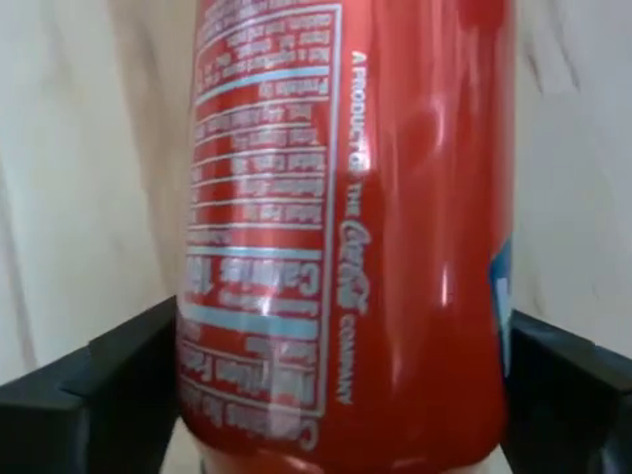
<question>farther from camera: the spot at pixel (123, 403) or the spot at pixel (549, 149)?</question>
<answer>spot at pixel (549, 149)</answer>
<question>From this vantage point, how far off is the spot at pixel (564, 223), in mm? Number only.</question>
<answer>120</answer>
<question>How far does the spot at pixel (553, 49) sit from the spot at pixel (495, 411), in mm? Number only.</question>
<answer>101</answer>
<question>Farther one, the spot at pixel (479, 159) or the spot at pixel (553, 49)?</question>
<answer>spot at pixel (553, 49)</answer>
